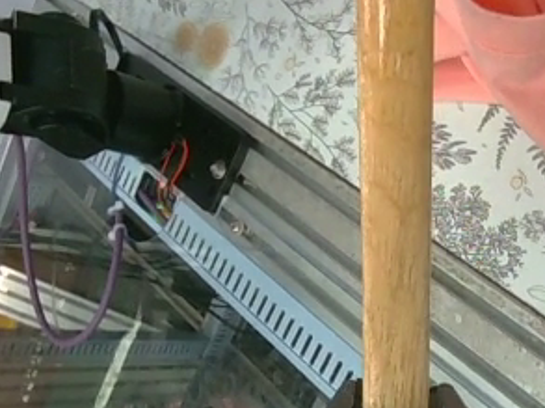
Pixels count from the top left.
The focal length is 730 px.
distance from camera to point x=372, y=233 in meters? -> 0.108
Compute the depth of point x=495, y=330 in camera coordinates. In meters, please. -> 0.410
Which object, point x=333, y=2 or point x=4, y=379, has more distance to the camera? -> point x=4, y=379
Relative to the camera, is point x=112, y=299 nearer than point x=222, y=174? Return a boolean. -> False
How far off is point x=134, y=118 from whoever took this picture in meters? -> 0.603
